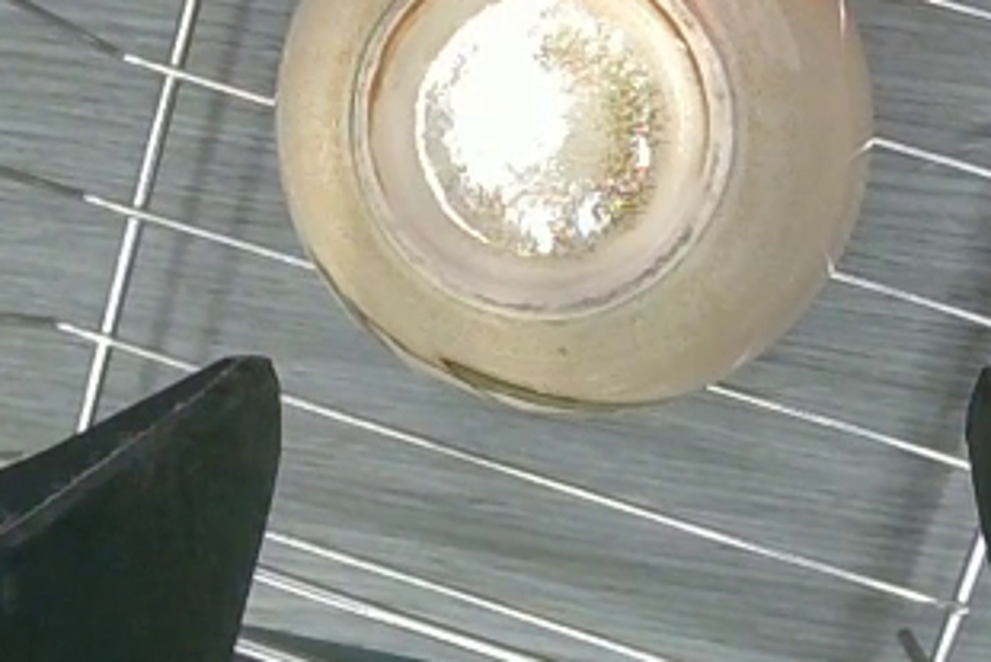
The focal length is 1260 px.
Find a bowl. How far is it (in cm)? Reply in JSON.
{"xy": [577, 113], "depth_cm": 19.4}
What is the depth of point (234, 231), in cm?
29.4
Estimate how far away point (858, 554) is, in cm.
28.9
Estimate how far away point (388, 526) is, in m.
0.298
